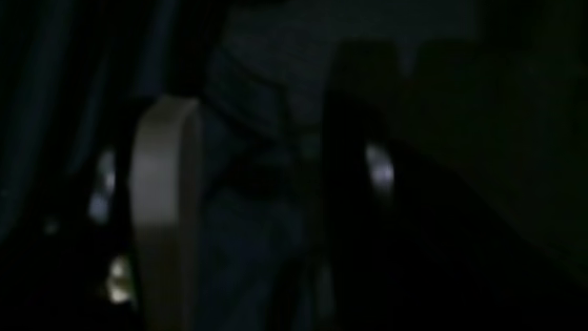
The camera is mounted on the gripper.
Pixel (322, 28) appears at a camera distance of 0.235 meters.
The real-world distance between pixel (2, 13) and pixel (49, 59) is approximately 0.031 meters.
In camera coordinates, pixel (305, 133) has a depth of 0.235 meters.
